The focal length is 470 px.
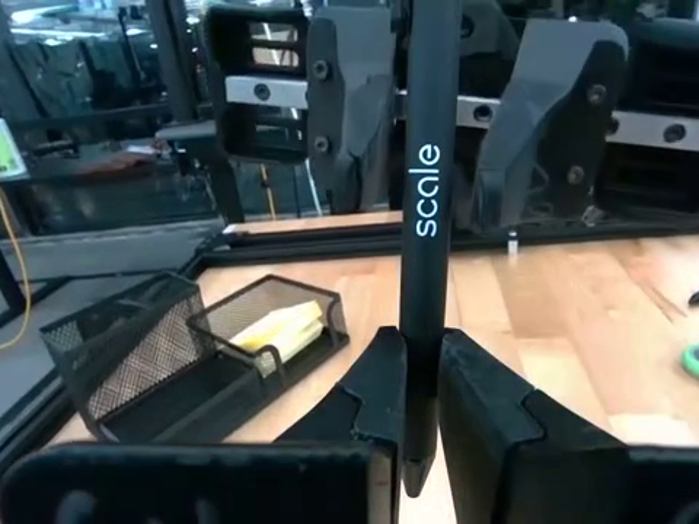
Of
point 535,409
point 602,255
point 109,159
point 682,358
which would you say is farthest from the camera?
point 109,159

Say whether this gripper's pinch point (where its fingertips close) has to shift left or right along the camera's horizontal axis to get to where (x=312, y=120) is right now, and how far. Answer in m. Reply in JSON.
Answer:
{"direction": "left", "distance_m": 0.029}

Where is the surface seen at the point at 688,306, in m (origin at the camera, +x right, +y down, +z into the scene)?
(0.320, 0.042, 0.424)

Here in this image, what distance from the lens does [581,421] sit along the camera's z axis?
2.46 inches

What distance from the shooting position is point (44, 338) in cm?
34.3

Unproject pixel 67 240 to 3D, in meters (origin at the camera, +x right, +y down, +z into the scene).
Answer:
(-2.092, -0.156, 3.619)

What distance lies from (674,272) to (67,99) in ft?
12.472

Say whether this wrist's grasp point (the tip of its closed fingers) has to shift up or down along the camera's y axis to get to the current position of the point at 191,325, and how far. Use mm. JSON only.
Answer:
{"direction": "down", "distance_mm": 33}

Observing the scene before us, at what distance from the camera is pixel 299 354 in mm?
428

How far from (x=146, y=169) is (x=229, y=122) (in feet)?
6.105

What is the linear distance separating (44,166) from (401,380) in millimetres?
2436

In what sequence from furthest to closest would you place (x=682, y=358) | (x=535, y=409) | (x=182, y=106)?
1. (x=182, y=106)
2. (x=682, y=358)
3. (x=535, y=409)

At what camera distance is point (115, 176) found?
6.272ft

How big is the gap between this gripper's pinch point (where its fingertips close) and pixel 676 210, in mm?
112

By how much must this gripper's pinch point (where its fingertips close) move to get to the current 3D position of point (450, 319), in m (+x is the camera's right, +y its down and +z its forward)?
(0.084, 0.037, 0.354)

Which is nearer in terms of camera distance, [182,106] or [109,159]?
[182,106]

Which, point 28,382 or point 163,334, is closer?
point 163,334

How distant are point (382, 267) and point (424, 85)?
0.504 meters

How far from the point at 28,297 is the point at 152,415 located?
9.434ft

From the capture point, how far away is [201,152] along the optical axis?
1028 millimetres

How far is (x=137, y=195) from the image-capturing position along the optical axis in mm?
3451

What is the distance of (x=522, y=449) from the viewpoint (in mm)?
55

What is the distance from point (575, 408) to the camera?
13.14 inches

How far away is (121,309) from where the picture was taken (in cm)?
37.8

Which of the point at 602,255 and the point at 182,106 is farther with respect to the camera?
the point at 182,106

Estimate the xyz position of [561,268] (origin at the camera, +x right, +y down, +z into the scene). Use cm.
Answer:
(24.3, 0.8, 52.6)

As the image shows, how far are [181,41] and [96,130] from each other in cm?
274.7
